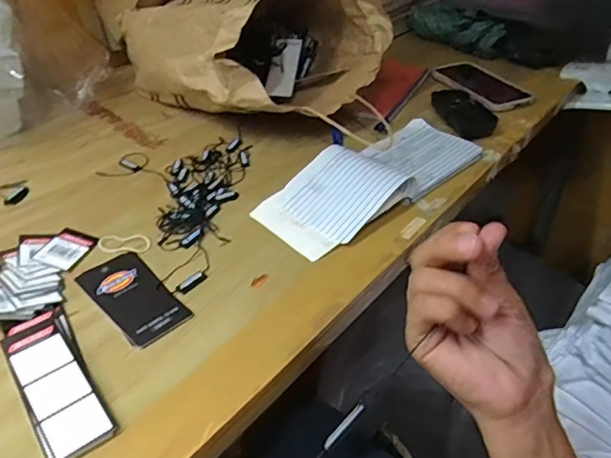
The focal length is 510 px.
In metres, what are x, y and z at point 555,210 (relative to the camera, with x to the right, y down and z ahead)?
(0.567, -0.043, 1.132)

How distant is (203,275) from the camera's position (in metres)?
0.452

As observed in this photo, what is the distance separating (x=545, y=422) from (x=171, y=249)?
343 millimetres

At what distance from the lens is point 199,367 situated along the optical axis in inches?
14.68

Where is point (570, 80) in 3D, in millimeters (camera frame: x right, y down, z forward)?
(438, -245, 824)

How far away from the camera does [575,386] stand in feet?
2.228

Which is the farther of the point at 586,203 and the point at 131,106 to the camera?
the point at 586,203

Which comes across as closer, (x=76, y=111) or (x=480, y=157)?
(x=480, y=157)

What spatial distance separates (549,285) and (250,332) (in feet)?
3.106

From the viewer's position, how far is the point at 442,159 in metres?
0.589

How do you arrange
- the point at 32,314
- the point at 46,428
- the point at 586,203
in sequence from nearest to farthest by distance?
the point at 46,428
the point at 32,314
the point at 586,203

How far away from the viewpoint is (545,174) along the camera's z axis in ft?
3.426

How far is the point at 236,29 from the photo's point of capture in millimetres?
531

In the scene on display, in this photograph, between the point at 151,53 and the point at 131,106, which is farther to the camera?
the point at 131,106

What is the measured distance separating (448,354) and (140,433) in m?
0.206

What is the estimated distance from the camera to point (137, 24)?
66.1 centimetres

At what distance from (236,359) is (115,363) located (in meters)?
0.089

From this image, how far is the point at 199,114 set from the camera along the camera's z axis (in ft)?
2.286

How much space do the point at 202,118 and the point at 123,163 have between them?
5.27 inches

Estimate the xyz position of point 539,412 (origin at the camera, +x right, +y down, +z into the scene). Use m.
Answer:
(0.122, 0.096, 0.261)

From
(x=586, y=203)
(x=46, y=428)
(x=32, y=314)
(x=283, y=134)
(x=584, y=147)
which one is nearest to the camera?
(x=46, y=428)

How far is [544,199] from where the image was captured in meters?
1.112

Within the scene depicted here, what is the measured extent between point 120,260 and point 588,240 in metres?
1.113
